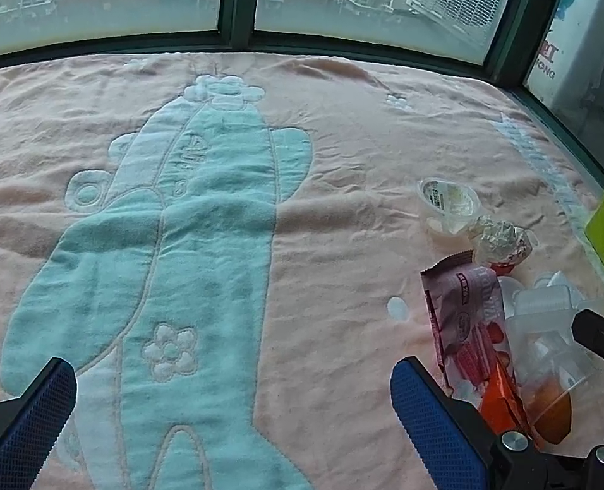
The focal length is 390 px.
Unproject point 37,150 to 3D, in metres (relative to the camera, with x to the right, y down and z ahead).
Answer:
(-0.264, -0.100, 0.321)

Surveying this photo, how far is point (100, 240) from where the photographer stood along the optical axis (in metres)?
0.27

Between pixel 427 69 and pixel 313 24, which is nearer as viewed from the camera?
pixel 313 24

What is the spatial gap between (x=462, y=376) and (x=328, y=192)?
206mm

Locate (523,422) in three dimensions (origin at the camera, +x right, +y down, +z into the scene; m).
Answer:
(0.141, 0.104, 0.192)

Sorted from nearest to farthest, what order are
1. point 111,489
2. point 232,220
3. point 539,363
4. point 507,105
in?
point 111,489 → point 539,363 → point 232,220 → point 507,105

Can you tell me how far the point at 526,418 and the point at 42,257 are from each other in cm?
35.7

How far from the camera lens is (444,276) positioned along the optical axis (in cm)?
24.5

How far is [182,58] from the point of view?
0.49 m

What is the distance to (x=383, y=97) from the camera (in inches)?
21.38

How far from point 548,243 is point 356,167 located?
0.853ft

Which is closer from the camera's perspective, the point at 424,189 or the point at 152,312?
the point at 152,312

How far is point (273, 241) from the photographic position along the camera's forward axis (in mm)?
310

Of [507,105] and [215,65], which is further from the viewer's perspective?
[507,105]

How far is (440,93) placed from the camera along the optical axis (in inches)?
24.05

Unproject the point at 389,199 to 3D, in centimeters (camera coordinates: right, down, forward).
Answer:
(8.6, -4.3, 37.2)

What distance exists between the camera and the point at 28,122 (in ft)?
1.14

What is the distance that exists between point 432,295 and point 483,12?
0.76 m

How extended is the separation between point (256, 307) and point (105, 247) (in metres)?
0.12

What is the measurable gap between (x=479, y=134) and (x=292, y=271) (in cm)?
42.4

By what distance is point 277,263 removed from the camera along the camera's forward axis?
0.30 m

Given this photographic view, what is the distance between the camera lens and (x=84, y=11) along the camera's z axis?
449mm

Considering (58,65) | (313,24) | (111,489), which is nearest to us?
(111,489)
